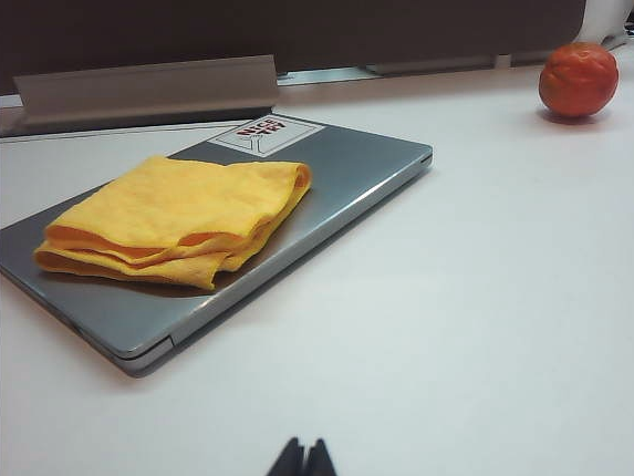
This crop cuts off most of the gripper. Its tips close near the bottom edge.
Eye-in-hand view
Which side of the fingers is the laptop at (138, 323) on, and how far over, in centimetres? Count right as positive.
-12.1
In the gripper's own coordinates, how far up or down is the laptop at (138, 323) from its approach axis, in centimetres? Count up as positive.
-10.3
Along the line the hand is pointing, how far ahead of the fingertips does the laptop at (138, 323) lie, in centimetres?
16.9
